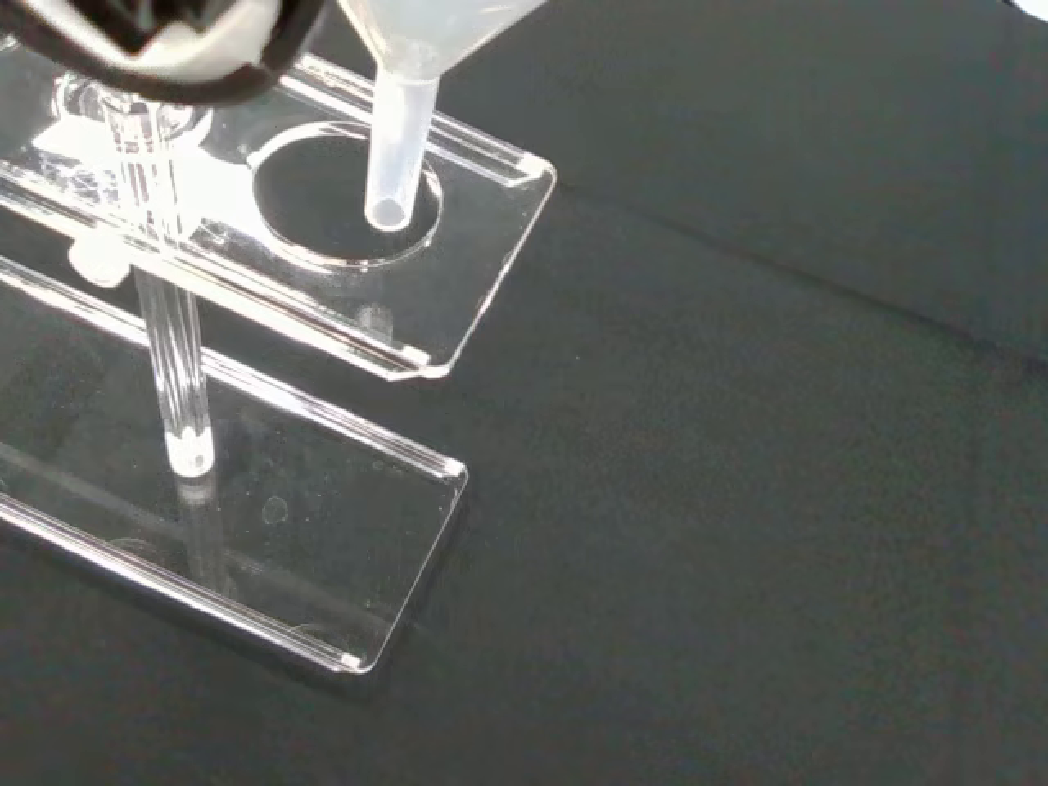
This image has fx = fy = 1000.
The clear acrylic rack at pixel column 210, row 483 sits 395 mm from the camera.
